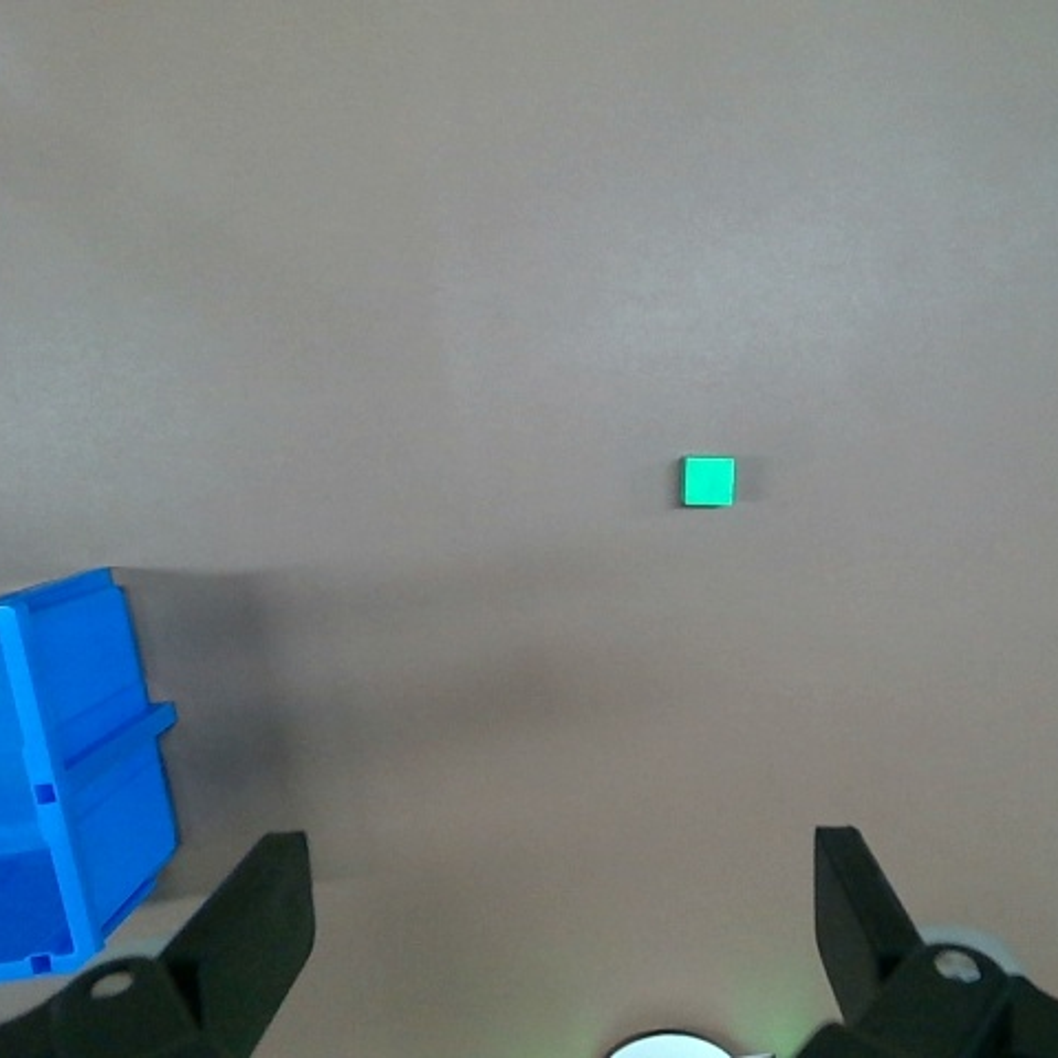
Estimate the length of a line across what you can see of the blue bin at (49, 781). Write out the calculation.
True size ≈ 25.4 cm
Edges: (42, 587), (42, 973)
Size in pixels = 973 - 587 = 386 px
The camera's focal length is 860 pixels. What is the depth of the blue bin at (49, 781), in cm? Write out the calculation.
Depth = focal length · true size / size in pixels = 860 · 25.4 / 386 = 56.6 cm
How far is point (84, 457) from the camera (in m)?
0.655
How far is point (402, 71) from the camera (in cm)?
61.5
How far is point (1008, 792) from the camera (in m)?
0.697
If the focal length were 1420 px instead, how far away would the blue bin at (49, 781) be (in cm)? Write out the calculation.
Depth = focal length · true size / size in pixels = 1420 · 25.4 / 386 = 93.4 cm
